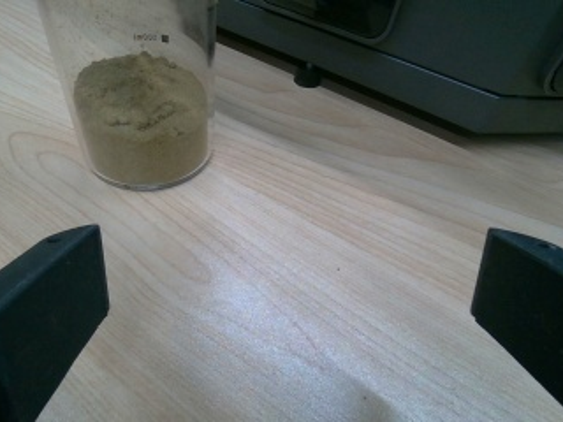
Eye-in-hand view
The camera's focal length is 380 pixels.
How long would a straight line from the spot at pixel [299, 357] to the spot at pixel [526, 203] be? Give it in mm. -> 111 millimeters.
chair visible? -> No.
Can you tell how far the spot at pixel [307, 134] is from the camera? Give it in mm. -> 165 millimeters.
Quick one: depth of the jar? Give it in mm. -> 108 millimeters.
